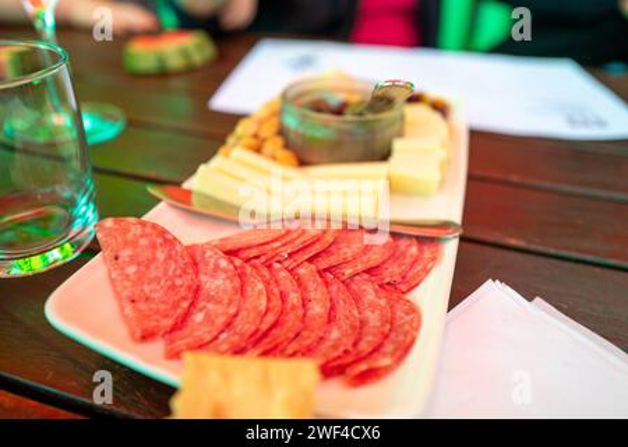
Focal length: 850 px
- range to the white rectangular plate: 34cm
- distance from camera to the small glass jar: 50cm
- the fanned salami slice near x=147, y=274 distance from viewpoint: 39cm
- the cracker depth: 33cm
